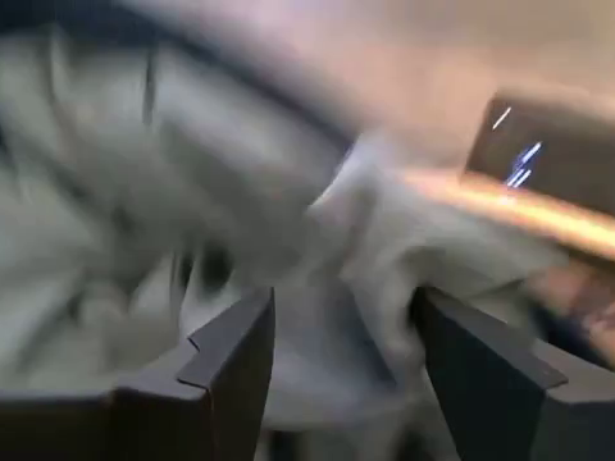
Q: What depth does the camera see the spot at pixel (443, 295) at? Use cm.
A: 9.7 cm
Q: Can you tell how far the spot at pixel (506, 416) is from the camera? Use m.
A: 0.067 m
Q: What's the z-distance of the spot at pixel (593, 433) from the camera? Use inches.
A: 1.9 in
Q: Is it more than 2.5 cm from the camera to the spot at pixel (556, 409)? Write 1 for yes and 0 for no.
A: 1
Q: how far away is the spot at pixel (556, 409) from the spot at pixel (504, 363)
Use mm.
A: 12 mm
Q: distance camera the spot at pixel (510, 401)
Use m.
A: 0.065 m
